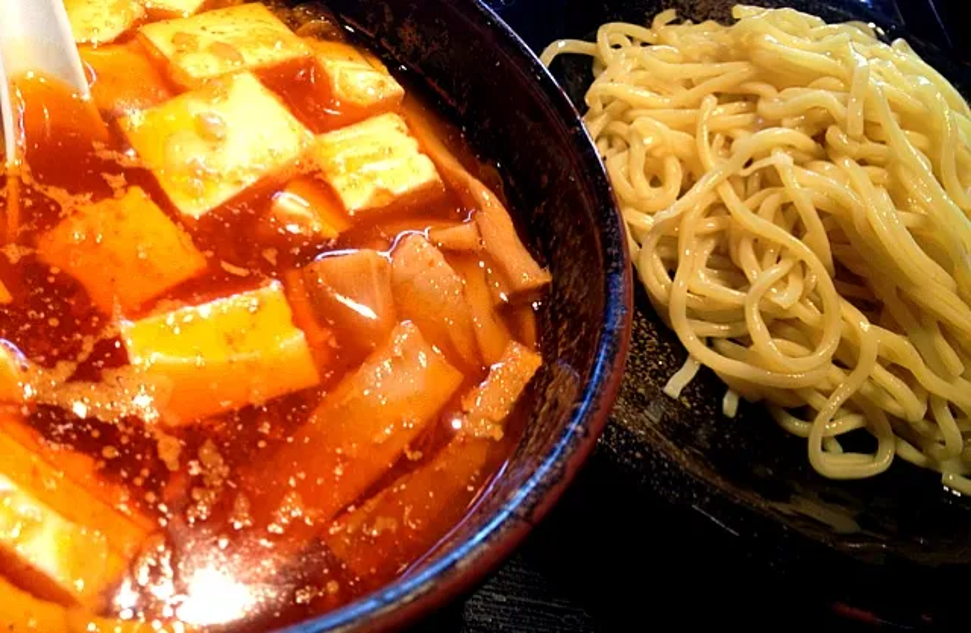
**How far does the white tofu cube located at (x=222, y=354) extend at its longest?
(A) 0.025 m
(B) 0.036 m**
(A) 0.025 m

